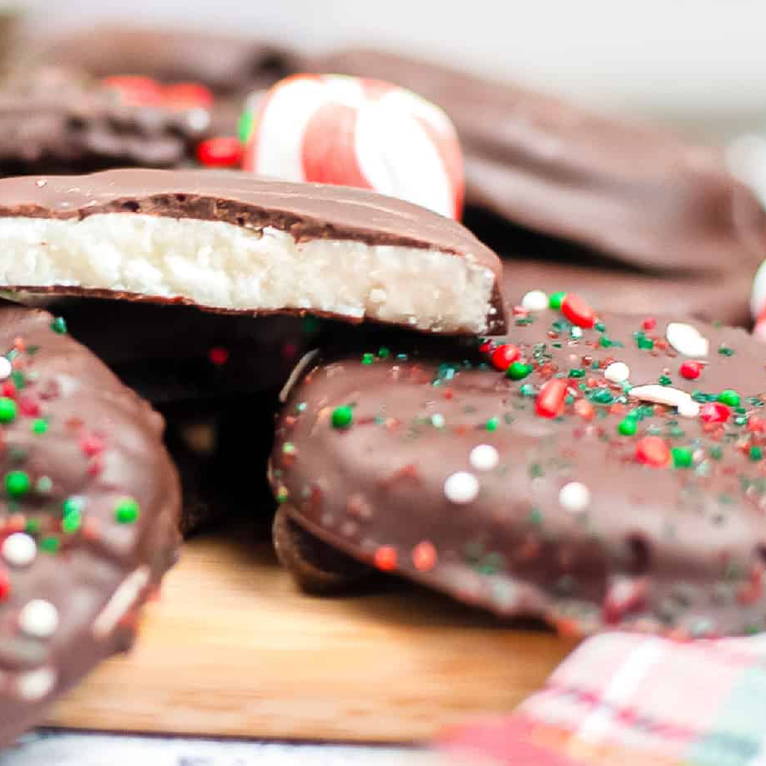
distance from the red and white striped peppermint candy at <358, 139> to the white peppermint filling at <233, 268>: 4 centimetres
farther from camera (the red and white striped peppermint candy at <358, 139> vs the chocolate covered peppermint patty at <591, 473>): The red and white striped peppermint candy
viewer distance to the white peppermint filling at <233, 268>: 16 centimetres
